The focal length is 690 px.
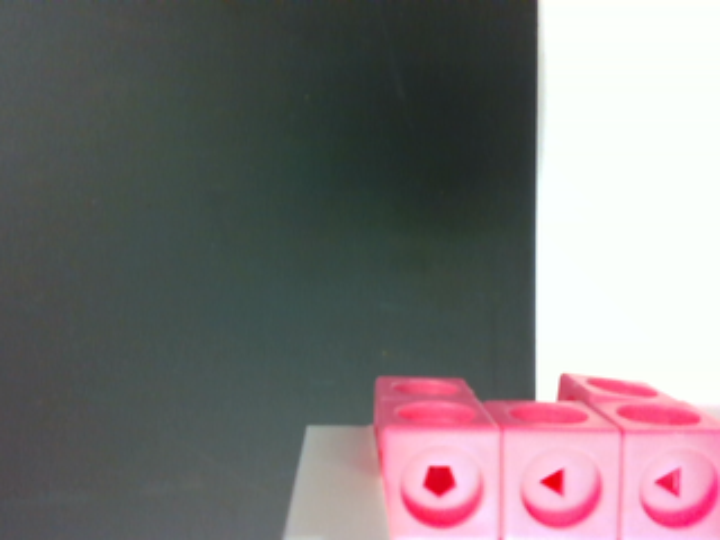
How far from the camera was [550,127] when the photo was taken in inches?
9.34

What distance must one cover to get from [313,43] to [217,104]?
38mm

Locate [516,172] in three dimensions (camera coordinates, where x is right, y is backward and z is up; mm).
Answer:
(53, -237, 33)

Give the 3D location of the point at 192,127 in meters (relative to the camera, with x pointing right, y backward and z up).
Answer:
(-0.057, -0.234, 0.048)

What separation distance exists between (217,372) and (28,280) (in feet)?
0.23

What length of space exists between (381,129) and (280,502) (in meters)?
0.13

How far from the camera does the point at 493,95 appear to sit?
0.23m

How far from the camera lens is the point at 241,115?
234 millimetres

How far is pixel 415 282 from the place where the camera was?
0.783ft

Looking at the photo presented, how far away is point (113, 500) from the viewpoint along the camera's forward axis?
24.1 centimetres

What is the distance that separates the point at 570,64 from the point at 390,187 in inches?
2.91

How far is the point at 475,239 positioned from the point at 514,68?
59mm

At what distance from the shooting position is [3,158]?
0.23 meters

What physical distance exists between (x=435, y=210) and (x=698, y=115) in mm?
95

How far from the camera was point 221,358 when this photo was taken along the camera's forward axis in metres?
0.24

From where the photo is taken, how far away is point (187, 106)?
0.765ft

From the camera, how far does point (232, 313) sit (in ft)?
0.78

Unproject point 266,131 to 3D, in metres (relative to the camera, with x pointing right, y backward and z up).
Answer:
(-0.032, -0.234, 0.046)
